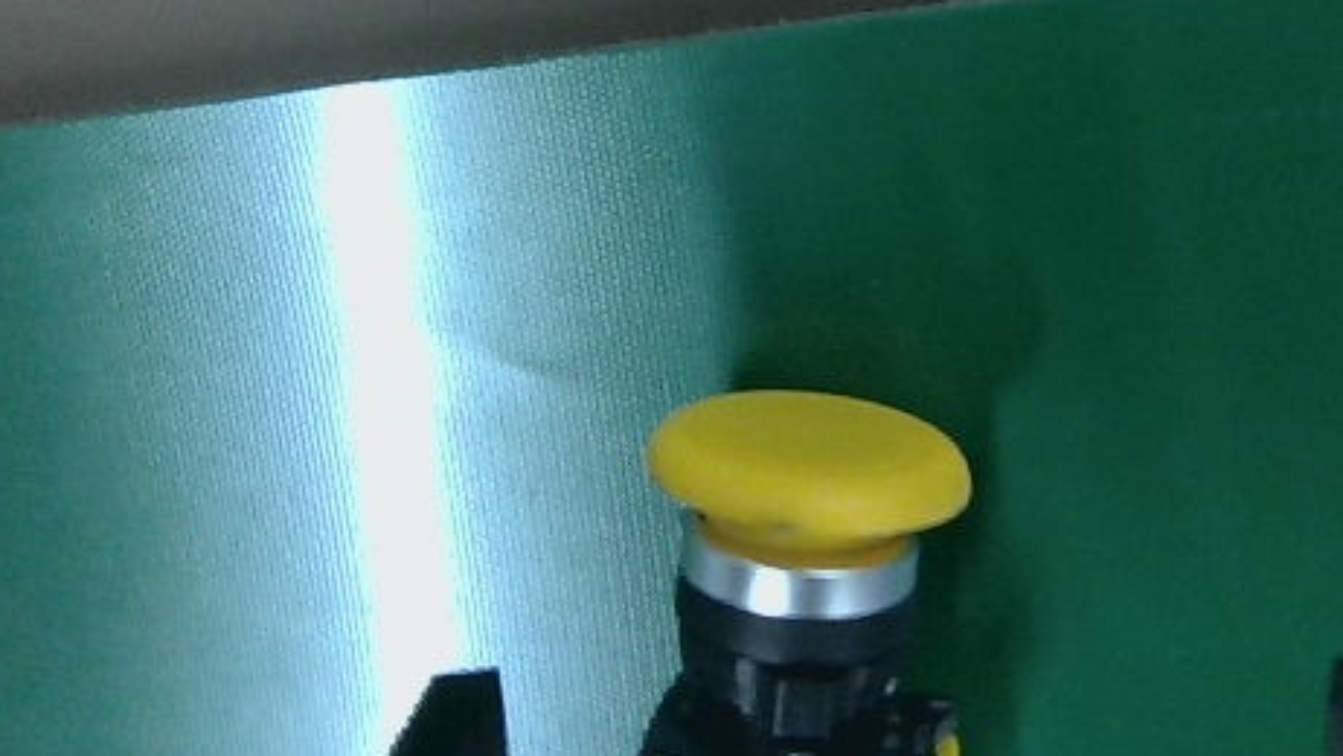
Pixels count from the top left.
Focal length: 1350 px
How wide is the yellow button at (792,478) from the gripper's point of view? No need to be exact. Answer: 23 millimetres.
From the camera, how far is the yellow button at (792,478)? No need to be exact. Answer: 163 millimetres.
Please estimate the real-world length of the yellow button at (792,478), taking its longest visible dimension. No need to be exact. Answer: 40 millimetres.
